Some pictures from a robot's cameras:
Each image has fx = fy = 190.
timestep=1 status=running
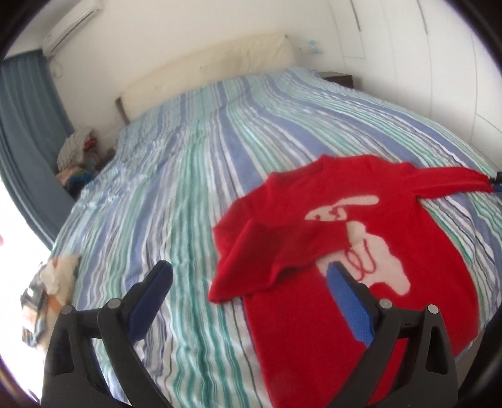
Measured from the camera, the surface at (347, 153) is four hundred twenty millimetres away.
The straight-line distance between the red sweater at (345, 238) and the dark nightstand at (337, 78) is one thousand six hundred fifty millimetres.
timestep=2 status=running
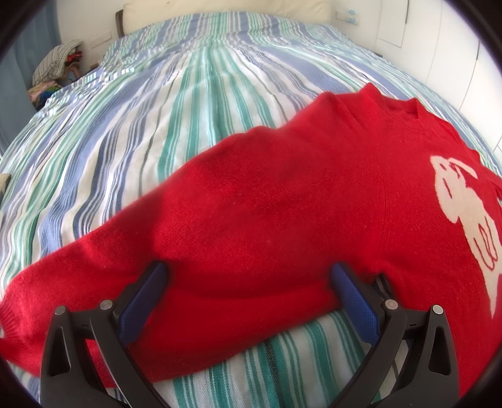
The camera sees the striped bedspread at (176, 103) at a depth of one hundred sixty-seven millimetres.
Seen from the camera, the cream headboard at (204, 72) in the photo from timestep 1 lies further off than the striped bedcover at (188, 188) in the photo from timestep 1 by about seven hundred fifty millimetres.
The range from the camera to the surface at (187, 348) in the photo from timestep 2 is sixty-one millimetres.
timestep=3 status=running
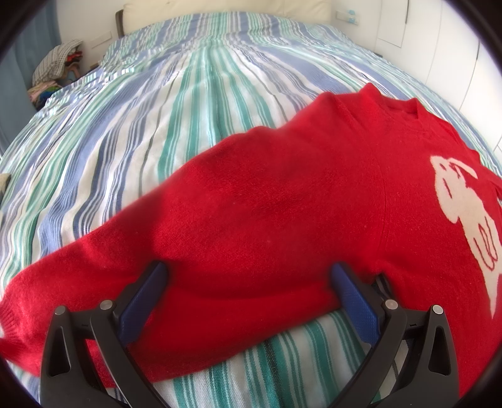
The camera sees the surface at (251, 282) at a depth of seventy-eight millimetres.
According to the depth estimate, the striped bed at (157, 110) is one hundred sixty-three millimetres from the camera.
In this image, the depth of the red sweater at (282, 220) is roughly eighty-nine millimetres.
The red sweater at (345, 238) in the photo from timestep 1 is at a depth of two hundred sixty-nine millimetres.
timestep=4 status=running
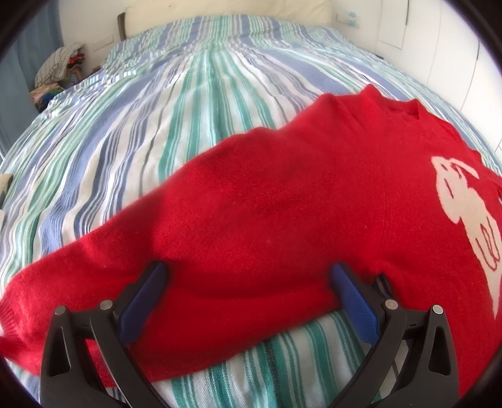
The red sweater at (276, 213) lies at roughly eighty-eight millimetres from the camera.
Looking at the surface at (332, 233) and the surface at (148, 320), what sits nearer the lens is the surface at (148, 320).
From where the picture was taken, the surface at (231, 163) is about ninety-three millimetres away.
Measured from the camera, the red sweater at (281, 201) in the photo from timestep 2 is ninety millimetres away.
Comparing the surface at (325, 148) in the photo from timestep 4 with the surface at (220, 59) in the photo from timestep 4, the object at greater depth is the surface at (220, 59) in the photo from timestep 4.
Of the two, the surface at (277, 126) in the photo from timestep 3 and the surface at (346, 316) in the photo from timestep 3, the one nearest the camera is the surface at (346, 316) in the photo from timestep 3.
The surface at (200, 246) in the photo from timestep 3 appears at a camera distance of eighty-one millimetres.
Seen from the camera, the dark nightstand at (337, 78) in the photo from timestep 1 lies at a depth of one thousand two hundred sixty-six millimetres.
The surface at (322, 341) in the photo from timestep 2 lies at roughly sixty-seven millimetres from the camera.
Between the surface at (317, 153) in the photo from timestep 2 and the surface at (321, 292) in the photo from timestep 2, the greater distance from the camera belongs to the surface at (317, 153) in the photo from timestep 2.
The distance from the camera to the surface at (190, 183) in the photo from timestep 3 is ninety-one millimetres.
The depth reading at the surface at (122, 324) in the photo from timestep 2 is forty-nine millimetres.
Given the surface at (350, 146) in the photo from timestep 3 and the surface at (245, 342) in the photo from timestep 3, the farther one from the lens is the surface at (350, 146) in the photo from timestep 3.
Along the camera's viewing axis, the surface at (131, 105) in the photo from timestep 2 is one hundred eighty-one millimetres out.
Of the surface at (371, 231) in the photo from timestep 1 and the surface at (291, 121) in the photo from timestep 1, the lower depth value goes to the surface at (371, 231) in the photo from timestep 1.
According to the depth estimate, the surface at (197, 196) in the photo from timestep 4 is eighty-six millimetres from the camera.
